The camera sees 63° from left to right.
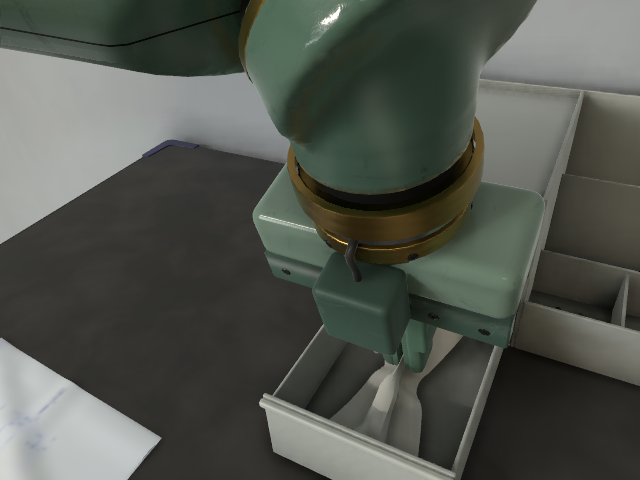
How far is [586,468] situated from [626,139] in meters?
0.250

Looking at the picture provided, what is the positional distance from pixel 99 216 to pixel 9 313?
0.134 m

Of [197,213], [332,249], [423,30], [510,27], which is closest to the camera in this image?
[423,30]

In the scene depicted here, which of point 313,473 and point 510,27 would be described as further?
point 313,473

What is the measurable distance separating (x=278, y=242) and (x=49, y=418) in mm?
200

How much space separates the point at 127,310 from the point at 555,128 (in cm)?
33.2

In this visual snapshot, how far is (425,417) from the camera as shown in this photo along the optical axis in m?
0.297

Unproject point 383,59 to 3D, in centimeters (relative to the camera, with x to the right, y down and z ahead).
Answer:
(1.5, -4.3, 12.4)

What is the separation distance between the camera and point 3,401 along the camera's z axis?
326mm

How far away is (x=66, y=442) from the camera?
0.302 metres

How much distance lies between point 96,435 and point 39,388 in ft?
0.201

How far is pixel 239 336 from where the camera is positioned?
364 mm

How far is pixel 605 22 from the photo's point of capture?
375 mm

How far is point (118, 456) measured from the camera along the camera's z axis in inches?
11.52

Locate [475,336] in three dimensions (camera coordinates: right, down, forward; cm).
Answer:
(6.3, 3.9, 21.4)

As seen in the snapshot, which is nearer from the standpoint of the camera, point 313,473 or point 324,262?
point 324,262

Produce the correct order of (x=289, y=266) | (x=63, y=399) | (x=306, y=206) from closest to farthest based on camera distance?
(x=306, y=206), (x=289, y=266), (x=63, y=399)

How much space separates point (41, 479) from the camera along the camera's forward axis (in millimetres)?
283

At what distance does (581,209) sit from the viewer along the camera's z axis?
15.10 inches

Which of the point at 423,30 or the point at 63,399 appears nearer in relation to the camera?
the point at 423,30

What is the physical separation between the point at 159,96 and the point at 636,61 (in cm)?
48.5

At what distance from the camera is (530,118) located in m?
0.375

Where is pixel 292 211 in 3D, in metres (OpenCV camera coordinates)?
(-0.011, -0.012, 0.216)
